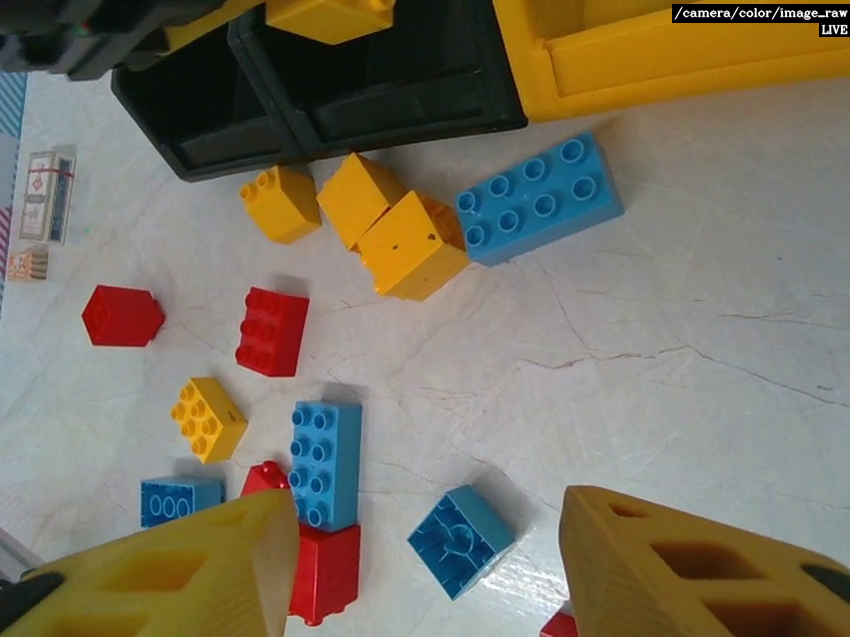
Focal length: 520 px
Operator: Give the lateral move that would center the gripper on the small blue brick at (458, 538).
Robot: Right by 1.6 cm.
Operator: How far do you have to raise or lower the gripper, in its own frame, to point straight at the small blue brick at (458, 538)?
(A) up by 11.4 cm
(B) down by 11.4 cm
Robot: B
